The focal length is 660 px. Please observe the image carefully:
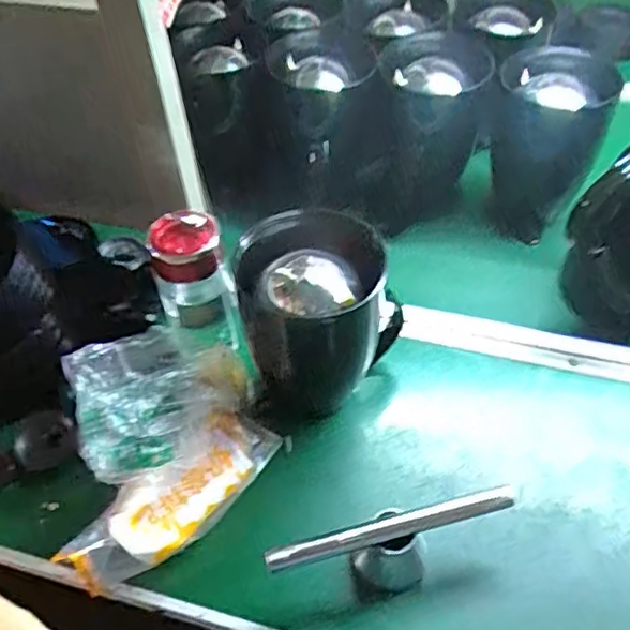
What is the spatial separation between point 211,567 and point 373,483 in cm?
16.4

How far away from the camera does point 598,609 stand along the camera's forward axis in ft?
1.774

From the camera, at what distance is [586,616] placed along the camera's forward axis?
1.766 ft

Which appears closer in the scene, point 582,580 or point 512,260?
point 582,580

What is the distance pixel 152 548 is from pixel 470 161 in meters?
0.606

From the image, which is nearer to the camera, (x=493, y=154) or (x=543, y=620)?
(x=543, y=620)

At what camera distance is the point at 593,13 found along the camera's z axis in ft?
3.892

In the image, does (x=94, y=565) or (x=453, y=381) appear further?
(x=453, y=381)

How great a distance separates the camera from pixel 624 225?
663mm

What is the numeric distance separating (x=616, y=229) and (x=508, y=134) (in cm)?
20.8

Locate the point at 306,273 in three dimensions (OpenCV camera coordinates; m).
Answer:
(-0.007, -0.035, 0.559)

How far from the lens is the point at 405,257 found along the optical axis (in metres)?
0.819

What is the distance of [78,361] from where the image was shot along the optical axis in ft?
1.860

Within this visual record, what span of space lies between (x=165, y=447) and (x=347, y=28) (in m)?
0.676

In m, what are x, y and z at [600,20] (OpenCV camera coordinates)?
(0.514, -0.529, 1.178)

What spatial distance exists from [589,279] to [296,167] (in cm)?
43.8

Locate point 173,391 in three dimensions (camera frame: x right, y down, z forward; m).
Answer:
(-0.125, 0.067, 0.576)

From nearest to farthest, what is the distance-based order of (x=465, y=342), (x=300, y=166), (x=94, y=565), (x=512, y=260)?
(x=94, y=565) → (x=465, y=342) → (x=512, y=260) → (x=300, y=166)

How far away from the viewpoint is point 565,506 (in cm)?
59.1

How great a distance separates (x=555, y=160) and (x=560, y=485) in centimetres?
40.4

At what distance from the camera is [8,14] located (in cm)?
62.7

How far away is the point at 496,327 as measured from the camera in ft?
2.373

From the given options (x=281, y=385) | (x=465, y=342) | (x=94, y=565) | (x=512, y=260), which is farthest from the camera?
(x=512, y=260)
